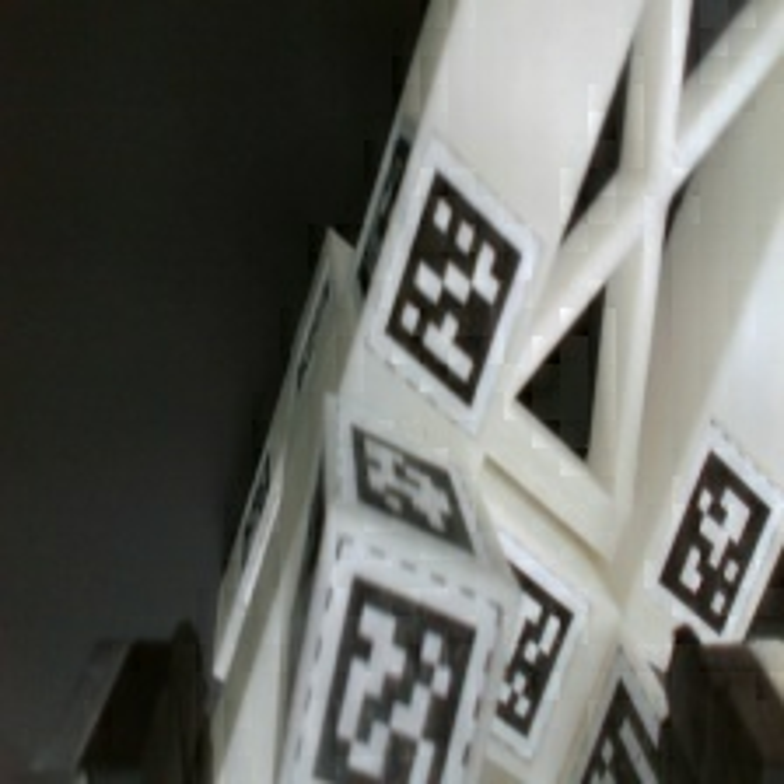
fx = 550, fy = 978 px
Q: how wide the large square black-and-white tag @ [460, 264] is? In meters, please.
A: Approximately 0.025 m.
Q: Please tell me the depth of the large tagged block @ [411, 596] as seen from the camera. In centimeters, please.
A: Approximately 7.9 cm.
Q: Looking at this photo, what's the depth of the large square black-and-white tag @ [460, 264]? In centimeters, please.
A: Approximately 10.3 cm.
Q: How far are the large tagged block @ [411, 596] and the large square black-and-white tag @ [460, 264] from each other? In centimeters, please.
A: Approximately 3.9 cm.
